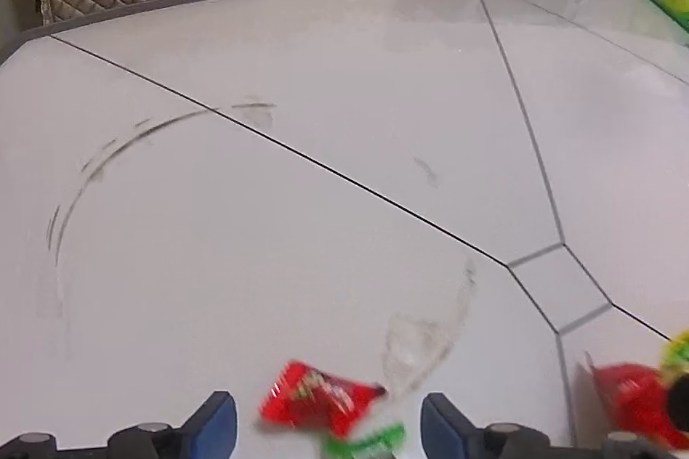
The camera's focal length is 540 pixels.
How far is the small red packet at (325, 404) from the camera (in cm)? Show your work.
True size ≈ 3.7 cm
Edge pixels: (271, 388), (363, 415)
Apparent size = √((363 - 271)² + (415 - 388)²) = 96 px
Distance from the camera = focal length × true size / apparent size = 540 × 3.7 / 96 = 20.8 cm
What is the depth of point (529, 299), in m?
0.26
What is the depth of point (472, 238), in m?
0.28
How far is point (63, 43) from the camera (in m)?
0.37
